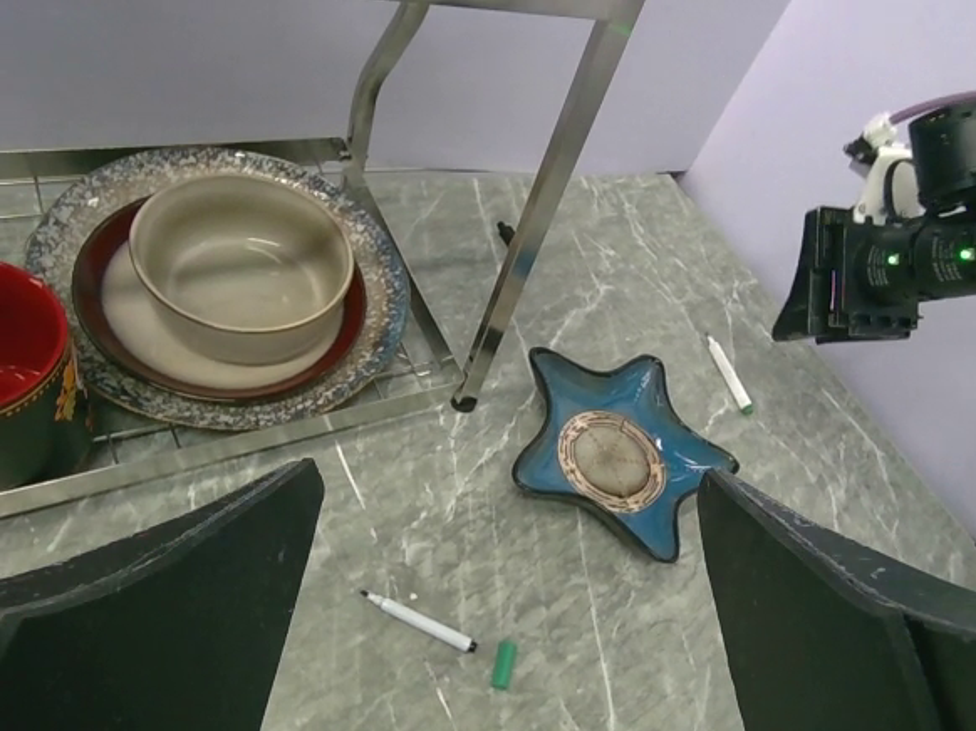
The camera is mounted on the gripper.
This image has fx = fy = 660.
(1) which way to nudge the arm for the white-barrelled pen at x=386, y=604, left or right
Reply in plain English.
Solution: The lateral correction needed for the white-barrelled pen at x=386, y=604 is to the left.
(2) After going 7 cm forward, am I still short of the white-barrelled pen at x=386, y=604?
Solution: yep
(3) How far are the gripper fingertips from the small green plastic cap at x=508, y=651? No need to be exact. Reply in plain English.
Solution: The small green plastic cap at x=508, y=651 lies roughly 35 cm from the fingertips.
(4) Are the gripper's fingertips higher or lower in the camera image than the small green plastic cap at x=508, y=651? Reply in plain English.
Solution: The gripper's fingertips are higher in the camera image.
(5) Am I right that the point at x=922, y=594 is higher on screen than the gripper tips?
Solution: Nope.
